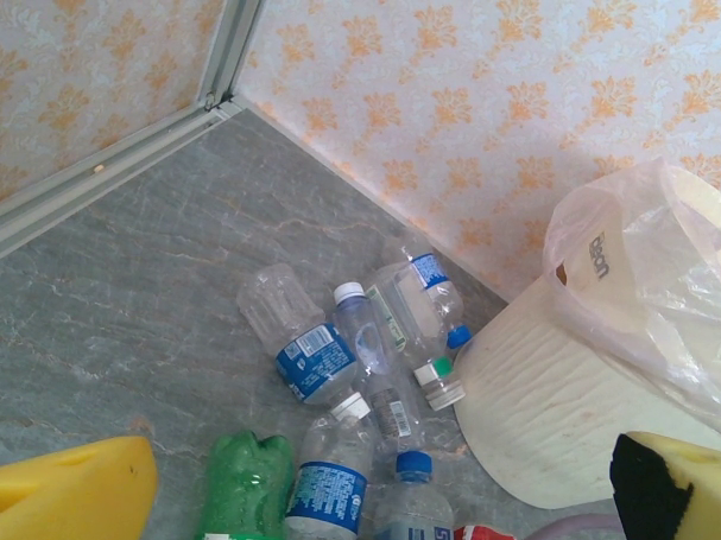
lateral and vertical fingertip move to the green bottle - left 3.6 in, down 7.6 in
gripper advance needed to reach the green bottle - 5.8 in
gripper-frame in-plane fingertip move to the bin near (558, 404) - right 6.2 in, down 7.9 in
